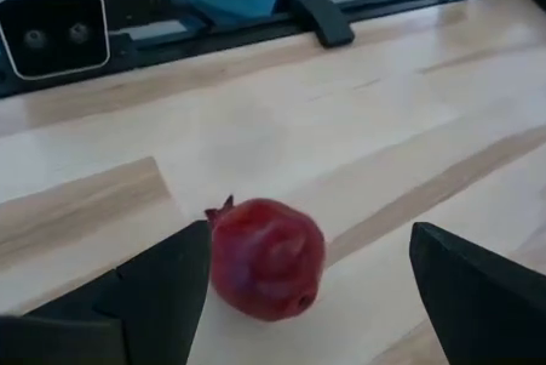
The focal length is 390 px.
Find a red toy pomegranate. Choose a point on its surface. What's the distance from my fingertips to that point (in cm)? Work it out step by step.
Where the fingertips would meet: pixel (313, 237), depth ≈ 10.9 cm
Red toy pomegranate: pixel (265, 257), depth ≈ 13.8 cm
Ahead = object depth - fingertip depth = 13.8 - 10.9 = 2.9 cm
Right of the fingertips ≈ -1.4 cm
Down from the fingertips ≈ 1.2 cm
Straight-line distance = √(ahead² + right² + down²) = √(2.9² + (-1.4)² + 1.2²) = 3.4 cm
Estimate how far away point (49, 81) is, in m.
0.190
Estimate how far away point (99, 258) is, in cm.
15.8
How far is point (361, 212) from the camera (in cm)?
20.4
